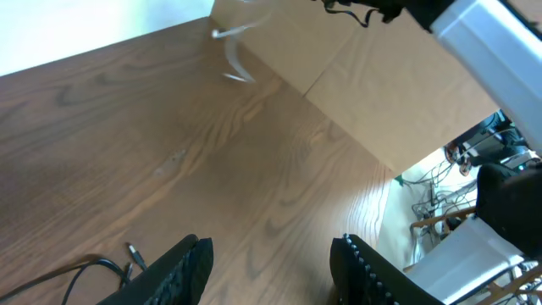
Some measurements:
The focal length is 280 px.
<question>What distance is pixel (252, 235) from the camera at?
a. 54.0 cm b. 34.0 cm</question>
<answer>a. 54.0 cm</answer>
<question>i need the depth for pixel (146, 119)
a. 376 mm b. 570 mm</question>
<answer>b. 570 mm</answer>
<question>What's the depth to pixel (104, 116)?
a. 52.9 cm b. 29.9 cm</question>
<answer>a. 52.9 cm</answer>
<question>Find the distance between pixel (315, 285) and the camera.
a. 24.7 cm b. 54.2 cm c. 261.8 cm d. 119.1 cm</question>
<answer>b. 54.2 cm</answer>
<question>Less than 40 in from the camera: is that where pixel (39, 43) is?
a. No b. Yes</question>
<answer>b. Yes</answer>
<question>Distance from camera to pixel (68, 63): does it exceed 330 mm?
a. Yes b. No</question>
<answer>a. Yes</answer>
